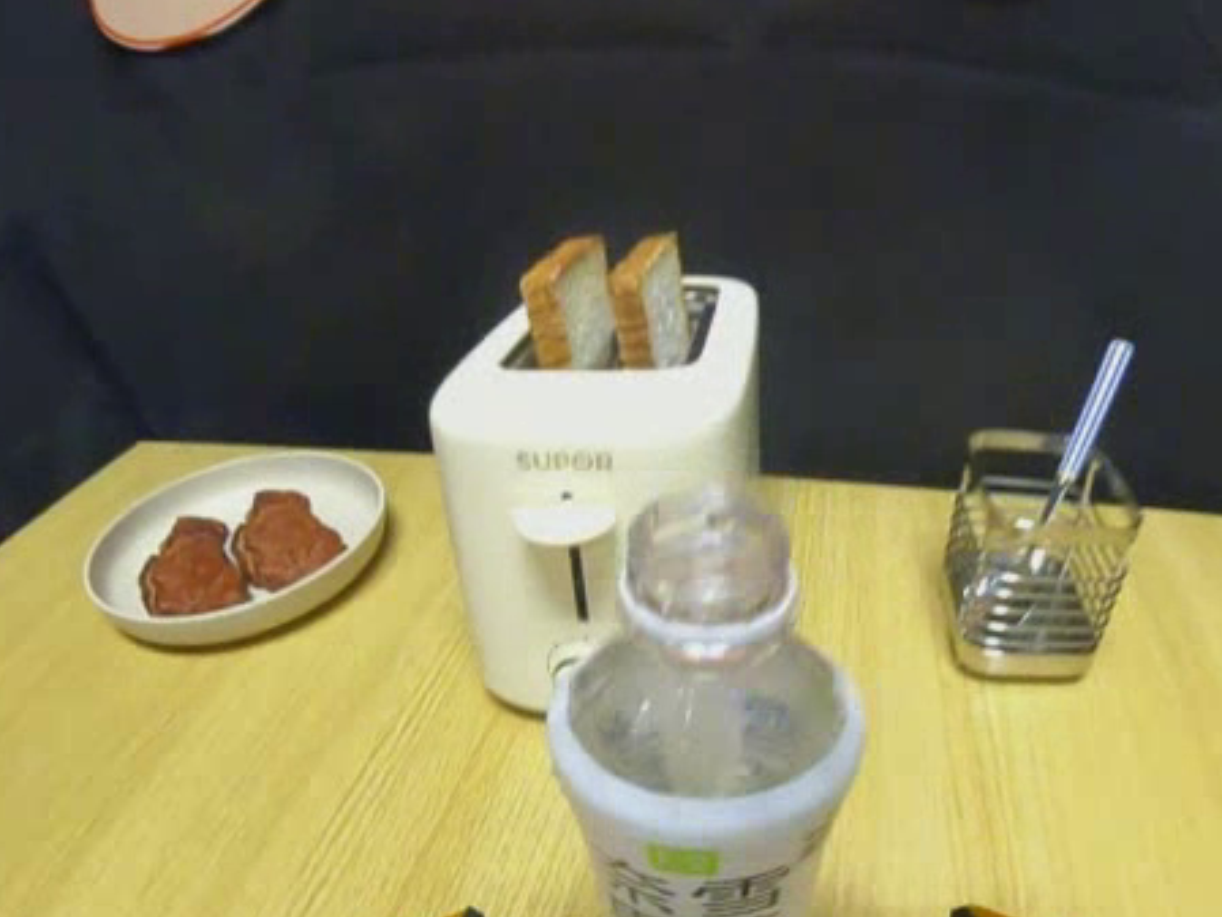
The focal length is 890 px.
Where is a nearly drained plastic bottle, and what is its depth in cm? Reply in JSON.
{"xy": [703, 795], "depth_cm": 13.5}
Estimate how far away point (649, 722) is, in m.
0.137
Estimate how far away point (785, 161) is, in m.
0.495
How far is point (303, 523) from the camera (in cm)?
48.7
